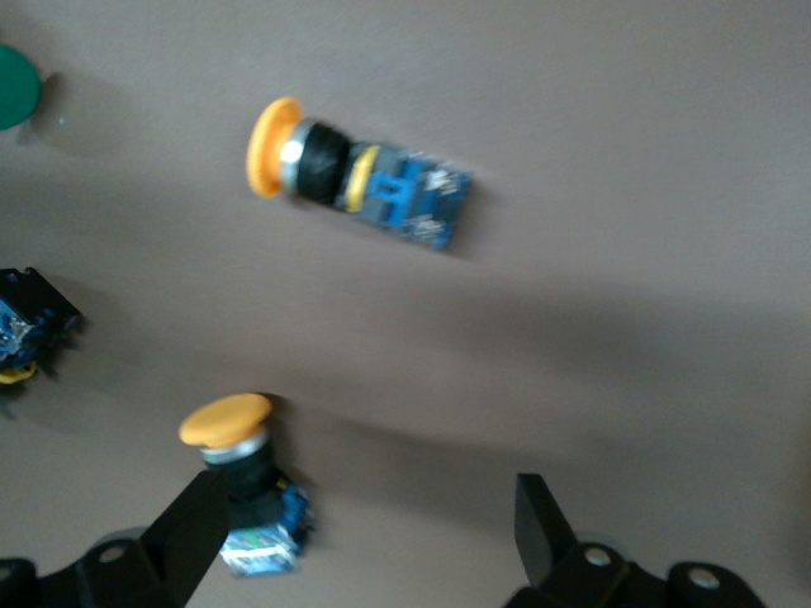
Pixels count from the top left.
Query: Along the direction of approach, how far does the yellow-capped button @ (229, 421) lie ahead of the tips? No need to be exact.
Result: 5 cm
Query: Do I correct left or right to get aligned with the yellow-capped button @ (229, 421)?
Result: left
